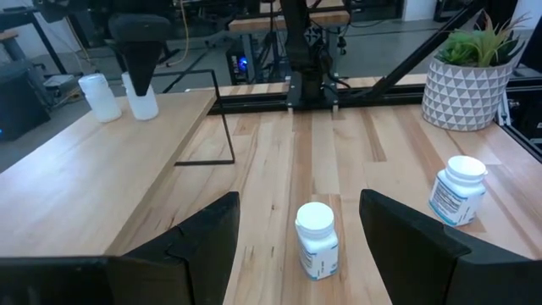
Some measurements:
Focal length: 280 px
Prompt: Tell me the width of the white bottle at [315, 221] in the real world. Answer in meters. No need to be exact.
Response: 0.04 m

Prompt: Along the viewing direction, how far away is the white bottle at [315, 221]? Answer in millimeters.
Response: 286 mm

